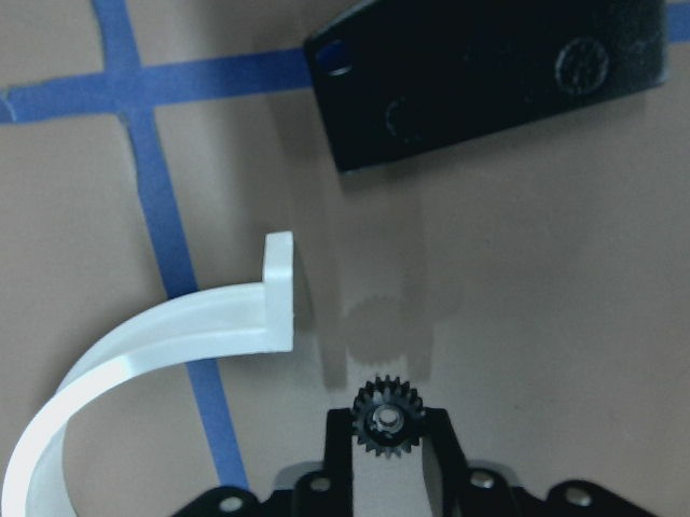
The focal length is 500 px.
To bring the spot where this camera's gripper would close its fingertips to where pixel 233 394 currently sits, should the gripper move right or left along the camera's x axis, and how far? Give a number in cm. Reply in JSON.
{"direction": "left", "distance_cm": 5.1}

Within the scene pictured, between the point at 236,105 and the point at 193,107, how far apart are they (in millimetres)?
12

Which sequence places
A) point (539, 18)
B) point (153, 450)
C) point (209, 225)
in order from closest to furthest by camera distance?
1. point (539, 18)
2. point (209, 225)
3. point (153, 450)

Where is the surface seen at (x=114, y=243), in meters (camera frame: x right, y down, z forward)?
(-0.069, -0.005, 0.147)

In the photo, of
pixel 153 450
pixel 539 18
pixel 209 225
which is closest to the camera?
pixel 539 18

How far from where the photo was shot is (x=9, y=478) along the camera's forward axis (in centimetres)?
14.9

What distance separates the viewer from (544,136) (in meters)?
0.14

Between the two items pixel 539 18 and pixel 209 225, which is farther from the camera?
pixel 209 225

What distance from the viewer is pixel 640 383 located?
7.13 inches

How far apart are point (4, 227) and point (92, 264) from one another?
2.5 cm

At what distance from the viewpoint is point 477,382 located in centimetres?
17.6

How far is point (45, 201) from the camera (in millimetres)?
141

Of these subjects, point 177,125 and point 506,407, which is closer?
point 177,125

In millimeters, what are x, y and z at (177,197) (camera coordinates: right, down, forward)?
(-49, -18, 143)

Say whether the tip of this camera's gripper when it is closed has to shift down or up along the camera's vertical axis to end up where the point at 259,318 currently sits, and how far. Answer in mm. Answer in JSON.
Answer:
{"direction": "up", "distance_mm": 42}

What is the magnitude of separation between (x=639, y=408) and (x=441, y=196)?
0.380 feet

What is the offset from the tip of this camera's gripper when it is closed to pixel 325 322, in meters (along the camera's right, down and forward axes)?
(-0.020, -0.037, 0.002)

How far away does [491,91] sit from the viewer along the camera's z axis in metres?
0.13

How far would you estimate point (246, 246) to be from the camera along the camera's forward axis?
150mm

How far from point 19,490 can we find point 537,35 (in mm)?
195

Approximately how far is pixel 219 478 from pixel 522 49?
17.2cm

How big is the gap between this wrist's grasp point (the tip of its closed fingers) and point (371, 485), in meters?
0.04

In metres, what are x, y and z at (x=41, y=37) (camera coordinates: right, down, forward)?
(-0.077, -0.056, 0.125)

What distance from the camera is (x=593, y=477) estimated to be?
19.7 cm

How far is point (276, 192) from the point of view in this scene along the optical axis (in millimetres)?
145

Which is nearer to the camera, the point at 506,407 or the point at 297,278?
the point at 297,278
